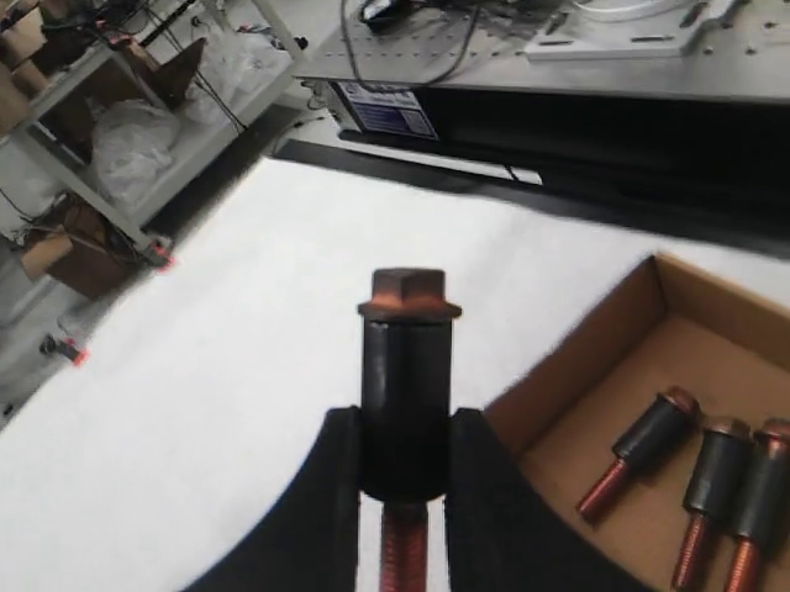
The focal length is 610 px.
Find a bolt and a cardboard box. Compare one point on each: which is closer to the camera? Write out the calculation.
Bolt: at (668, 422), depth ≈ 27.8 cm
Cardboard box: at (673, 326), depth ≈ 32.5 cm
Comparison: 27.8 < 32.5
Answer: bolt
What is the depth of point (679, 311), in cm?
32.7
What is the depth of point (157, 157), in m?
2.459
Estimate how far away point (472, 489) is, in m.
0.088
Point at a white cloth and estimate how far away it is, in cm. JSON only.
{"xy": [146, 456], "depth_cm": 47.8}
